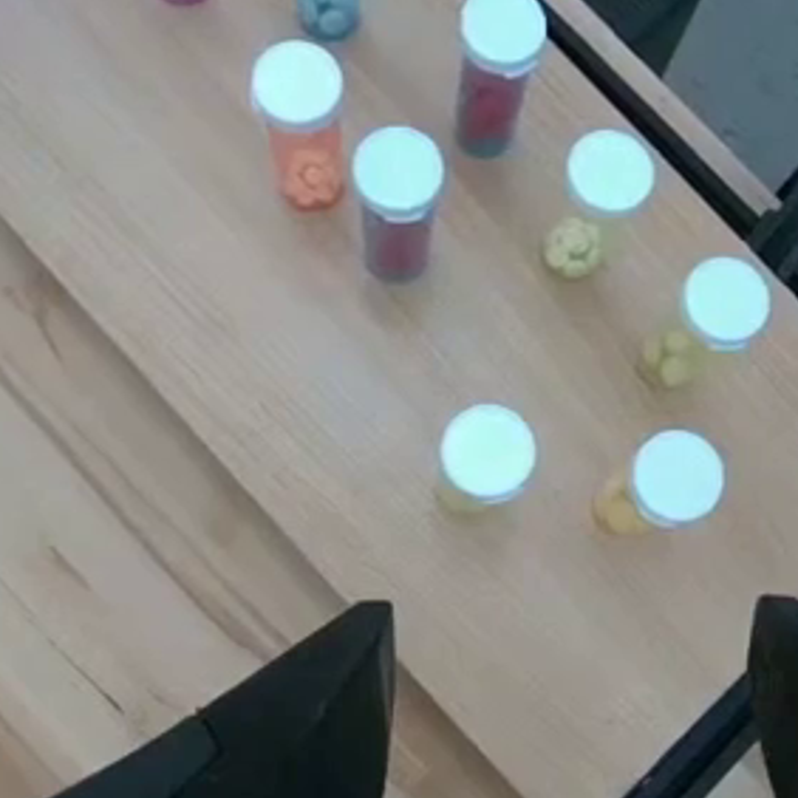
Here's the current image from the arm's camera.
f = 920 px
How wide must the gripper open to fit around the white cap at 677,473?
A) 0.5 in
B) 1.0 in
B
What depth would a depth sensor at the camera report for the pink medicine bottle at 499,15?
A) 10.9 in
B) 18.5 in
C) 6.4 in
A
